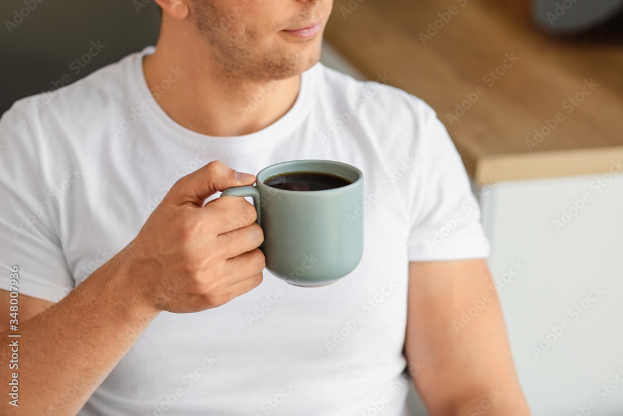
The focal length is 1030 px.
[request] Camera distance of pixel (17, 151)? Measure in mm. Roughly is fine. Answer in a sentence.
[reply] From where the picture was taken, pixel (17, 151) is about 1068 millimeters away.
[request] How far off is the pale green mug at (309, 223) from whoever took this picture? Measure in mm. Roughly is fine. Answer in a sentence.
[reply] The depth of the pale green mug at (309, 223) is 859 millimeters.
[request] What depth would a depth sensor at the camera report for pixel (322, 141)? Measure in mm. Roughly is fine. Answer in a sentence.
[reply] The camera depth at pixel (322, 141) is 1091 millimeters.
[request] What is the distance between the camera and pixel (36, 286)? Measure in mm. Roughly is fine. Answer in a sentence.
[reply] Seen from the camera, pixel (36, 286) lies at a depth of 1037 millimeters.
